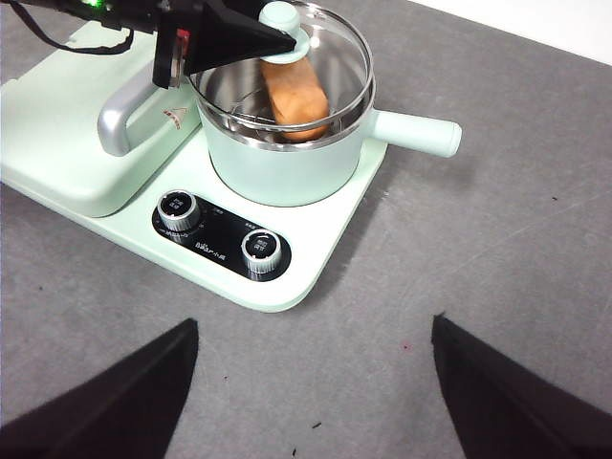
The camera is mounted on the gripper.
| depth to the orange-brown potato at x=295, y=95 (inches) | 14.4 |
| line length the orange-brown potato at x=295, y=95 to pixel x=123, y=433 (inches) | 12.6 |
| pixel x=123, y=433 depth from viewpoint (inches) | 3.3 |
